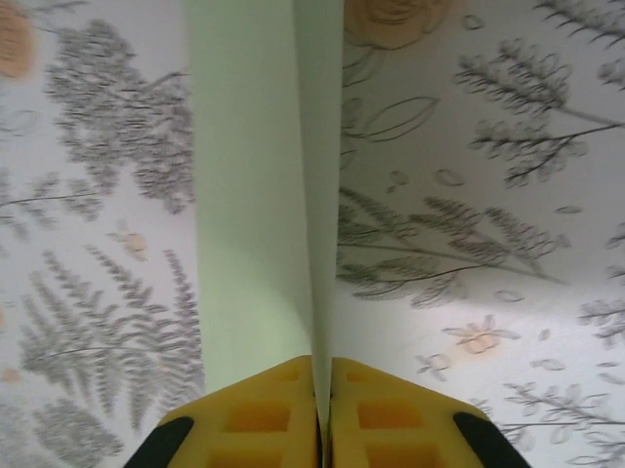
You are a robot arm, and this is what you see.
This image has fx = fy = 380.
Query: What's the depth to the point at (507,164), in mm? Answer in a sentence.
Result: The point at (507,164) sits 95 mm from the camera.
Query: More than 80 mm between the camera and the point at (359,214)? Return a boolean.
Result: True
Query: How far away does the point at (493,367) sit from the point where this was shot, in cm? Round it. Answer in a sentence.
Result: The depth of the point at (493,367) is 11 cm.
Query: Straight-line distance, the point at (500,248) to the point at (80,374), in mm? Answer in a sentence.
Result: The 3D distance between the point at (500,248) and the point at (80,374) comes to 206 mm.
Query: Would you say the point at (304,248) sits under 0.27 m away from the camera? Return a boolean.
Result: True
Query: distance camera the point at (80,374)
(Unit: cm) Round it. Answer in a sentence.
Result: The distance from the camera to the point at (80,374) is 19 cm.
